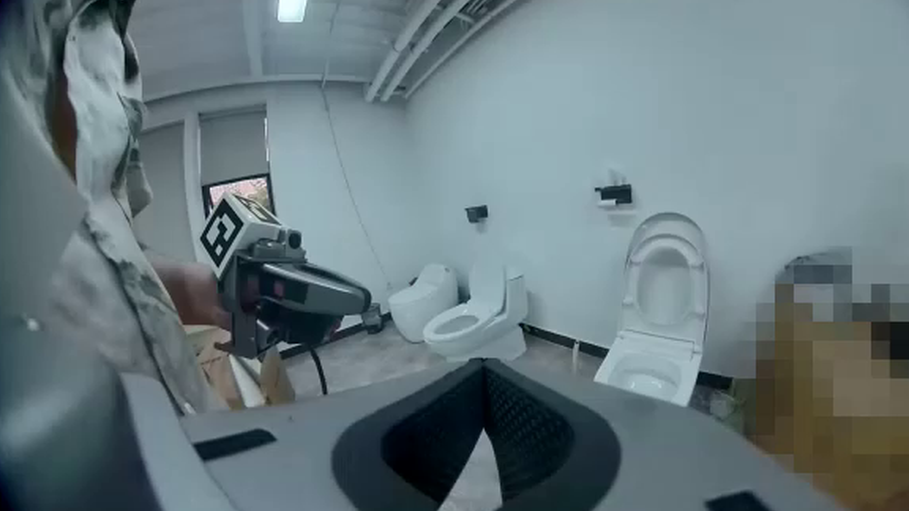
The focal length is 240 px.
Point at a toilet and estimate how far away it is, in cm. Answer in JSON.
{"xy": [483, 327], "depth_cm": 144.7}
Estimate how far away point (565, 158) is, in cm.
141.4
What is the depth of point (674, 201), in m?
1.015
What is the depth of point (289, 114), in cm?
186.5
